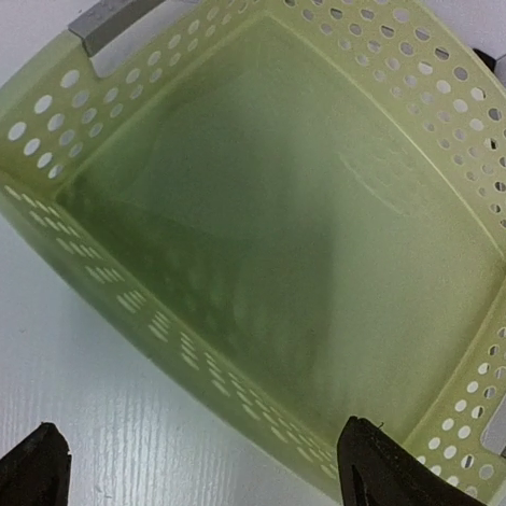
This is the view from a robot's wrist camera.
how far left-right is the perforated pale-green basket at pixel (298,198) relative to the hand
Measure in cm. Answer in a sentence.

To line the gripper up with the perforated pale-green basket at pixel (298,198), it needs to move 5.4 centimetres to the right.

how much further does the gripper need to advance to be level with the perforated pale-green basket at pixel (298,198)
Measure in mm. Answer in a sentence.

Measured along the approach axis, the fingertips are short of the perforated pale-green basket at pixel (298,198) by 138 millimetres.

